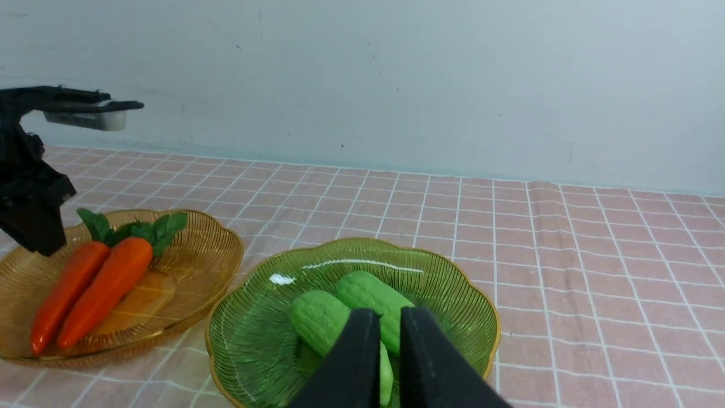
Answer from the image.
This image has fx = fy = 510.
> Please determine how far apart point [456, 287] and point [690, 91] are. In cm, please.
approx. 44.5 centimeters
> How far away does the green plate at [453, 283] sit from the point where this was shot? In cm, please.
approx. 51.2 centimeters
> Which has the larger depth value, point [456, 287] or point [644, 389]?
point [456, 287]
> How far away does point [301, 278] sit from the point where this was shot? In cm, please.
approx. 52.5 centimeters
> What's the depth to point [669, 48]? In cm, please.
approx. 65.8 centimeters
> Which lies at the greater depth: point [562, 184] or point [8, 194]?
point [562, 184]
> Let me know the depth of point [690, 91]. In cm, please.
approx. 68.1 centimeters
